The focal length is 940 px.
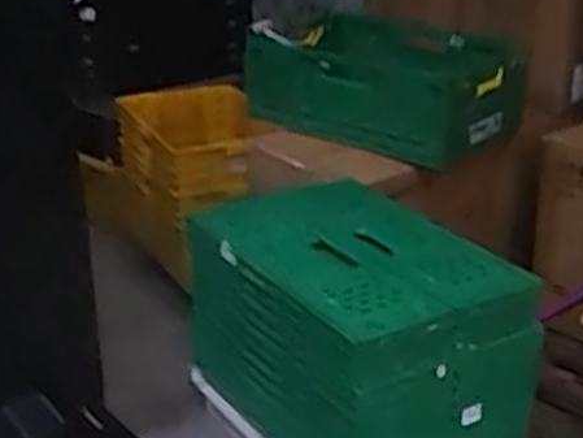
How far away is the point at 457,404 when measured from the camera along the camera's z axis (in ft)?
5.154

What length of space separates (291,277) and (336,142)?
85.6 centimetres

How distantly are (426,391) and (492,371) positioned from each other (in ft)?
0.465

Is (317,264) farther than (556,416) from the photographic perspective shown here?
No

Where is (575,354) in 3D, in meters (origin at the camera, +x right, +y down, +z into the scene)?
(0.696, 0.331, 2.254)

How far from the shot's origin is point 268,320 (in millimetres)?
1694

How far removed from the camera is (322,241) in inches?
73.48

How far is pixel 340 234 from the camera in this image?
6.194 ft

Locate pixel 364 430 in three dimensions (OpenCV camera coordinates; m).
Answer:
(0.116, 0.337, 1.479)

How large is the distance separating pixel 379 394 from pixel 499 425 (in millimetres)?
286

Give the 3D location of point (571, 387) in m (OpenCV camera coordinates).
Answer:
(0.669, 0.403, 2.196)

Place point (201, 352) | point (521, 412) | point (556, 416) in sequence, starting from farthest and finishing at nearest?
point (556, 416) → point (201, 352) → point (521, 412)

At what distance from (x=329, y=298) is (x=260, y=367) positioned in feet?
0.817

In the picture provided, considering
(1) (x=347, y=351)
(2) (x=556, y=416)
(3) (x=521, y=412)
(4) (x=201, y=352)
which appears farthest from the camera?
(2) (x=556, y=416)

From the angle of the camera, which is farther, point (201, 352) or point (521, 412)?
point (201, 352)

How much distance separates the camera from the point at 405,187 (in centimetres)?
235.9

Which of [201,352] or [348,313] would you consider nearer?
[348,313]

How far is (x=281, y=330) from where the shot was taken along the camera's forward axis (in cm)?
165.2

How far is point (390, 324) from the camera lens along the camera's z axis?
4.924 ft

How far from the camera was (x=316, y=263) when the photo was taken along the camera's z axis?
1.778 metres

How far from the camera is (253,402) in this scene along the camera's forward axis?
178.3 centimetres

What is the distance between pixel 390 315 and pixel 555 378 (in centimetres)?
84.9

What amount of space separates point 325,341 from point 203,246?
1.556 ft
